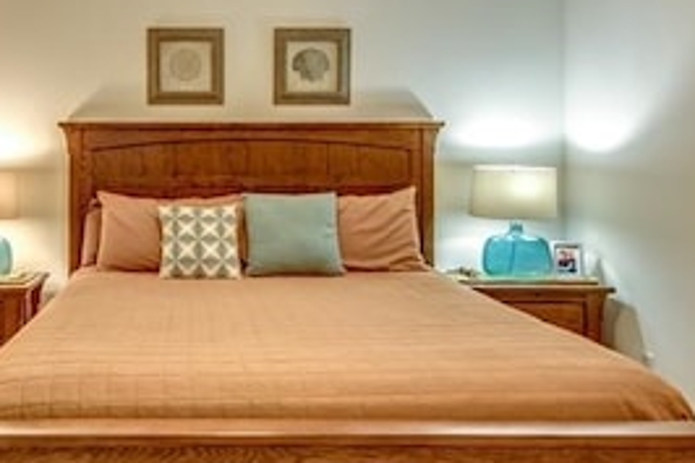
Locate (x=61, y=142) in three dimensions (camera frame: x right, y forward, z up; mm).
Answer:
(-1471, 4171, 456)

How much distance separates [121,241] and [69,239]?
1.85 feet

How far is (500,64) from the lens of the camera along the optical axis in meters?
4.51

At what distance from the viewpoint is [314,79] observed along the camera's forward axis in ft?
14.3

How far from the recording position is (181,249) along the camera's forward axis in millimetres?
3568

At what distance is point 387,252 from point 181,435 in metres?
2.25

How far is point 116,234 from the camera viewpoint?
3.72 m

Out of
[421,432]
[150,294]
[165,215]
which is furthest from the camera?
[165,215]

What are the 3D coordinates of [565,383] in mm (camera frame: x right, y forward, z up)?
(489, 2011, -347)

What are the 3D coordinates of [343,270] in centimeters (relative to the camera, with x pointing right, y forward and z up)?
(-3, 375, -17)

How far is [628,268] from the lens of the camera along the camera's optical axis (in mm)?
4070

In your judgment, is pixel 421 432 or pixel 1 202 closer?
pixel 421 432

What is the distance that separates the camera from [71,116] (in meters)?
4.18

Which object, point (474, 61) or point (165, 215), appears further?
point (474, 61)

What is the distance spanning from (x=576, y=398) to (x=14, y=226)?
3.15 m

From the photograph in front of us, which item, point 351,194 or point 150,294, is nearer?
point 150,294

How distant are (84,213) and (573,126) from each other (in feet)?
8.27

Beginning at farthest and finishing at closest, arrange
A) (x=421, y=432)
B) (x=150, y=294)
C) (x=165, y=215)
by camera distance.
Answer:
(x=165, y=215) > (x=150, y=294) > (x=421, y=432)

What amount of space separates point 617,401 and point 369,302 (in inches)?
44.4

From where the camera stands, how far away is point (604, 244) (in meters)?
4.27

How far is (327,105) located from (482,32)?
2.90ft

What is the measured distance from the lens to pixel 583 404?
1975 millimetres

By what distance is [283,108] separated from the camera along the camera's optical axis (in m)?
4.35
